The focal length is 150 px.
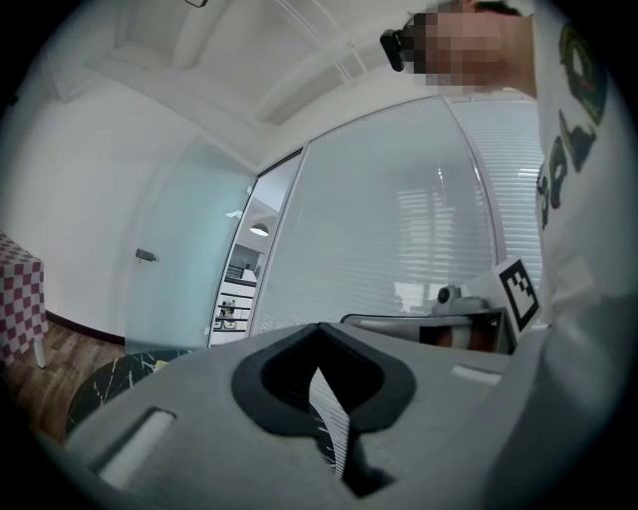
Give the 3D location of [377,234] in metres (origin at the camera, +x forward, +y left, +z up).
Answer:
(0.585, -0.234, 0.073)

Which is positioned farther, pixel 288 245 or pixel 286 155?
pixel 286 155

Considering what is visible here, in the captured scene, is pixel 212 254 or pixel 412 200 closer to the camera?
pixel 412 200

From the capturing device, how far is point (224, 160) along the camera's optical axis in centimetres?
165.5

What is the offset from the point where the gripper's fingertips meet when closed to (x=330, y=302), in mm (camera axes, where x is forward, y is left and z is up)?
(514, -39, -160)

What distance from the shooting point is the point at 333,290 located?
633mm

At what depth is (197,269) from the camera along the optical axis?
4.844ft

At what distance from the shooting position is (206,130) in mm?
1389

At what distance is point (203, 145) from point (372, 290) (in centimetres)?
242.7

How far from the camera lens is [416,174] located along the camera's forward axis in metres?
0.541

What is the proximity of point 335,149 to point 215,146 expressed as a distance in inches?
68.33

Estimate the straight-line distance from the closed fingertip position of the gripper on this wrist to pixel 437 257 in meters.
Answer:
0.489

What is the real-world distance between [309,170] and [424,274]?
3.470 ft

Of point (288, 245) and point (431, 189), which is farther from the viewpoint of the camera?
point (288, 245)

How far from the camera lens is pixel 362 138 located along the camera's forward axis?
0.831m

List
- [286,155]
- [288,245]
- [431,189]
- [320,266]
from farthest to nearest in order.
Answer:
1. [286,155]
2. [288,245]
3. [320,266]
4. [431,189]

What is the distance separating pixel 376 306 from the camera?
500mm

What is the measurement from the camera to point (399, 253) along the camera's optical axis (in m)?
0.507

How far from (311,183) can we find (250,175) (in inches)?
59.64

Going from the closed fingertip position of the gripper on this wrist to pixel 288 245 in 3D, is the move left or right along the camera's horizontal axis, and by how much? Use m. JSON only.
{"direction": "left", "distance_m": 0.205}

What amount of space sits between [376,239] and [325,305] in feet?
1.155

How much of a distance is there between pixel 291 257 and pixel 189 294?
148.9 centimetres

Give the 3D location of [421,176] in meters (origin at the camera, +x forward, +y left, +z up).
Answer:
(0.524, -0.428, 0.320)

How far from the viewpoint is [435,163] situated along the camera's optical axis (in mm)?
494

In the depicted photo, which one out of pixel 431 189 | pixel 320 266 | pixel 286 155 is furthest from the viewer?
pixel 286 155

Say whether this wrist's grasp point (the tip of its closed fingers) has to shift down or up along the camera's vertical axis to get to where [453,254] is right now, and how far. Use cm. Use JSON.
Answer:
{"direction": "up", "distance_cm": 4.7}

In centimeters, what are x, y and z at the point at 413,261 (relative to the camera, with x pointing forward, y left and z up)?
(46.7, -32.1, -3.0)
